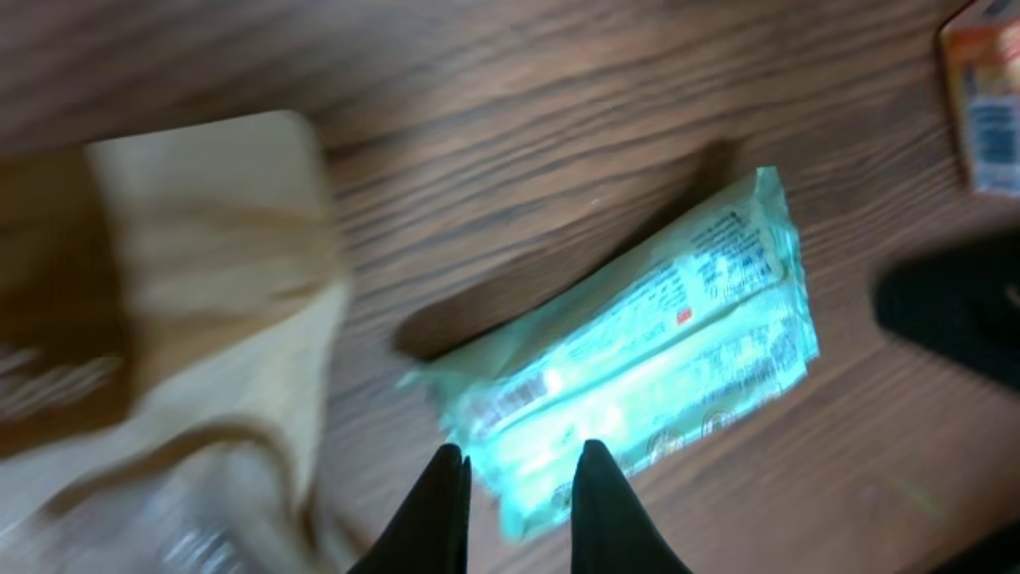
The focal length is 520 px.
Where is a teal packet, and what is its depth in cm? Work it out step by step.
Location: (674, 342)
Opposite edges: (592, 276), (690, 442)
Apparent span = √((690 − 592)² + (442 − 276)²) = 193 px
Actual span ≈ 6.5 cm
Depth = focal length × actual span ÷ apparent span = 520 × 6.5 ÷ 193 = 17.5 cm
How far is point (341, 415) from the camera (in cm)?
16.0
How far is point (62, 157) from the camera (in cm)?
11.5
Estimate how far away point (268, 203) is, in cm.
12.6
